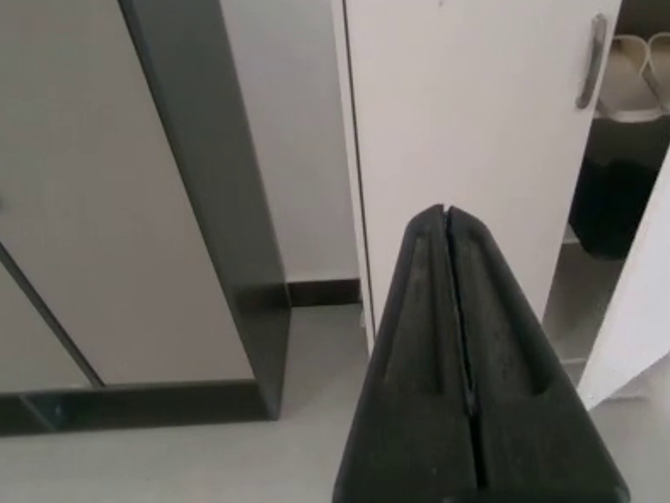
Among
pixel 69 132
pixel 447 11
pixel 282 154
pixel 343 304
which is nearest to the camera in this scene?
pixel 447 11

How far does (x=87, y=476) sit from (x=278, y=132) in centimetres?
70.5

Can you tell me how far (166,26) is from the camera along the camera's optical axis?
60.0cm

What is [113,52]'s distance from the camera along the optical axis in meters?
0.557

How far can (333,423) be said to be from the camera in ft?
3.522

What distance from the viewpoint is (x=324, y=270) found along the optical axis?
1217 mm

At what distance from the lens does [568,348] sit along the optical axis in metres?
0.926

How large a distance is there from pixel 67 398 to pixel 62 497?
0.555ft

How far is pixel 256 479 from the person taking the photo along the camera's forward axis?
1019 mm

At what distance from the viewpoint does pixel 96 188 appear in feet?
2.234

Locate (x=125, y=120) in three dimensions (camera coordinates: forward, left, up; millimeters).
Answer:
(612, 216, 137)

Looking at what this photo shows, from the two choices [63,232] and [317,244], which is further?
[317,244]

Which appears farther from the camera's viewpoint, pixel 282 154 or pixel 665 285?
pixel 282 154

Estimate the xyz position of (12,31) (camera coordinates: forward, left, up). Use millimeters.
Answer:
(551, 294, 203)

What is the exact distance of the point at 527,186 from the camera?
0.654 meters

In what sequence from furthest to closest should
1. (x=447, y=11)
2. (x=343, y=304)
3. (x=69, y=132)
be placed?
(x=343, y=304), (x=69, y=132), (x=447, y=11)

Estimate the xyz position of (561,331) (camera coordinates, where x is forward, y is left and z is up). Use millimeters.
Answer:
(954, -398, -141)

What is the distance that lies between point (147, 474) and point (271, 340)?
12.68 inches

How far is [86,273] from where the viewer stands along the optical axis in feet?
2.591

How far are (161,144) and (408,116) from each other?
0.268 meters

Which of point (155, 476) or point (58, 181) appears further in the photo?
point (155, 476)

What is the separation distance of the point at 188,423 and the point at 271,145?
54.4 centimetres

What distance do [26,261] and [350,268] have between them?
60.4 cm
